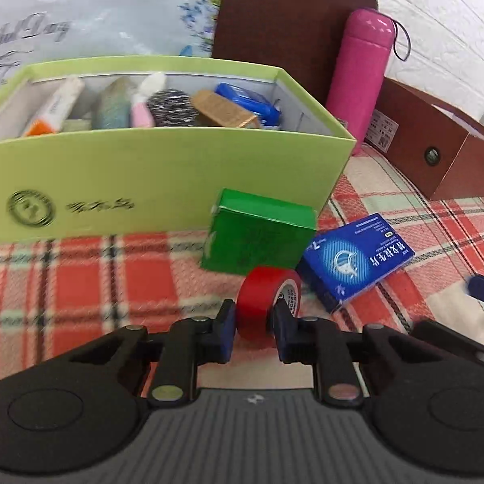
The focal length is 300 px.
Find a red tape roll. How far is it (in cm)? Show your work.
Pixel: (264, 285)
Endpoints: (261, 345), (274, 267)
Size in pixels = sqrt((274 - 261)^2 + (345 - 267)^2) = 79 px
Real size: about 4.0 cm
Depth = focal length * real size / size in pixels = 300 * 4.0 / 79 = 15.2 cm
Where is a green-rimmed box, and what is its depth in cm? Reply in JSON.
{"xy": [128, 179], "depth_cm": 17.2}
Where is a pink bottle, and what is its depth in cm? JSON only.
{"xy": [369, 32], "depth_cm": 27.7}
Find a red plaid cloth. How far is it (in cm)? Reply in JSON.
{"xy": [12, 305], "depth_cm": 14.2}
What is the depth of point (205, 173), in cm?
18.8
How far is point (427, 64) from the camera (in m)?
0.414
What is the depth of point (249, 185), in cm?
20.7
